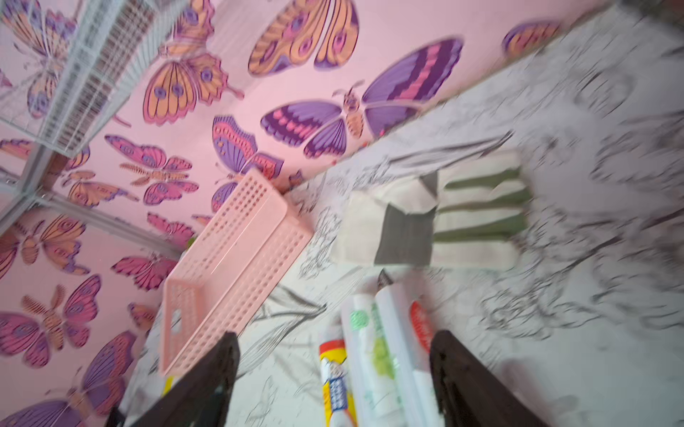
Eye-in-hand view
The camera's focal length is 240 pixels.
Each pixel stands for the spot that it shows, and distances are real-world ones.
The straight-line distance between the spot at (280, 52) and the spot at (346, 104) is 14.2 cm.
Between the spot at (346, 104) and the spot at (204, 246), the one that comes first in depth is the spot at (346, 104).
The distance separating the spot at (533, 130) and the spot at (204, 246) is roughly 68.1 cm.
